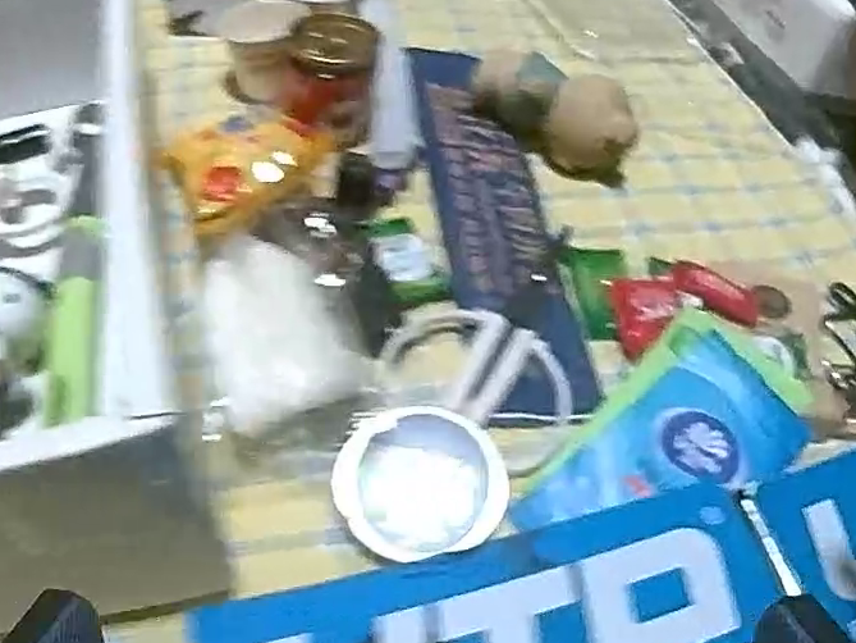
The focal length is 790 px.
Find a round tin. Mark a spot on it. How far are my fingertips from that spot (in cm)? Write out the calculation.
Where the fingertips would meet: pixel (428, 572), depth ≈ 13.1 cm
Round tin: pixel (420, 486), depth ≈ 27.7 cm
Forward = object depth − fingertip depth = 27.7 − 13.1 = 14.6 cm
Right of the fingertips ≈ -0.3 cm
Down from the fingertips ≈ 0.7 cm
Total distance = √(forward² + right² + down²) = √(14.6² + (-0.3)² + 0.7²) = 14.6 cm
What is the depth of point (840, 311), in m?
0.382
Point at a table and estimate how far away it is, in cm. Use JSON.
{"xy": [705, 118], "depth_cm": 48.2}
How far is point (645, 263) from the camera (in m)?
0.389
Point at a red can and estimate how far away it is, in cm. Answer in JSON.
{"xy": [337, 69], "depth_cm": 36.9}
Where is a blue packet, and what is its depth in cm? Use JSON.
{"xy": [686, 432], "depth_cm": 30.7}
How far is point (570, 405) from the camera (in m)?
0.326
